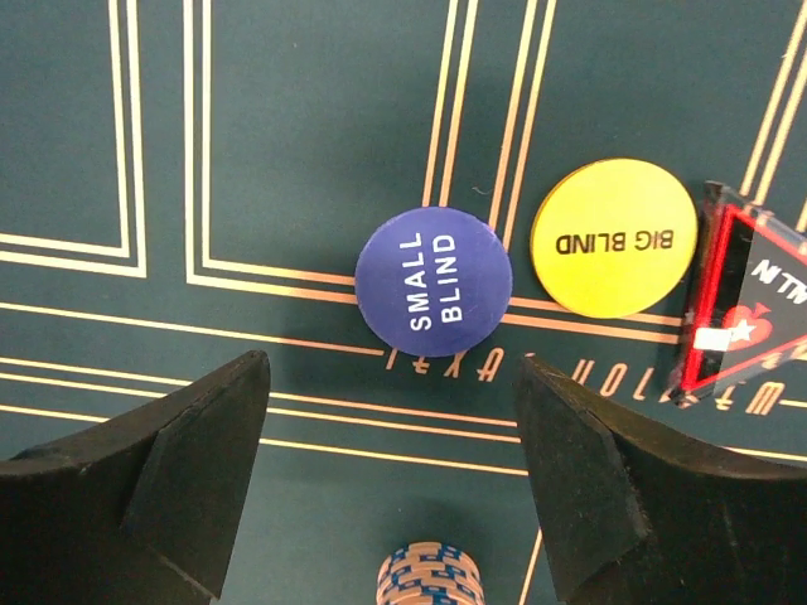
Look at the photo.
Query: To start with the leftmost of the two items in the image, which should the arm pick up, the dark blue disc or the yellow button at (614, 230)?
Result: the dark blue disc
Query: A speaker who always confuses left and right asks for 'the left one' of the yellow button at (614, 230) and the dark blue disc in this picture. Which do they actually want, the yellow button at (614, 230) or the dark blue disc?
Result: the yellow button
